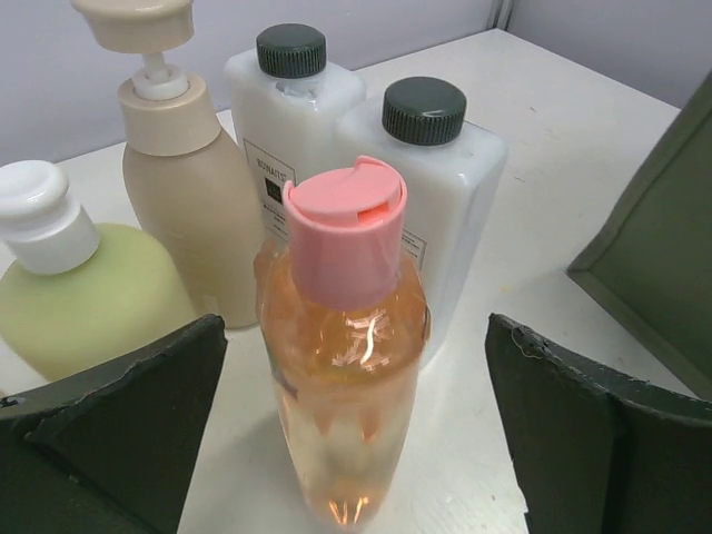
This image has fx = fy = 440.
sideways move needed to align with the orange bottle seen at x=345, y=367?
0.3 cm to the left
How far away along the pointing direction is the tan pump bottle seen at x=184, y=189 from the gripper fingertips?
around 9.3 cm
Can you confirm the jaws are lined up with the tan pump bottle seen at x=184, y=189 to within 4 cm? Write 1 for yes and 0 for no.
0
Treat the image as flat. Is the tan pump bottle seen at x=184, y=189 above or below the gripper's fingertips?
above
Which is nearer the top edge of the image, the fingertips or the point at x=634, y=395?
the fingertips
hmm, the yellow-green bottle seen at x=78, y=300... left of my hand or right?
left
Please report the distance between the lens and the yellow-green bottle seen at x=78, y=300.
around 17.7 cm
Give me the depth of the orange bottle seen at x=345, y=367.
around 11.8 cm
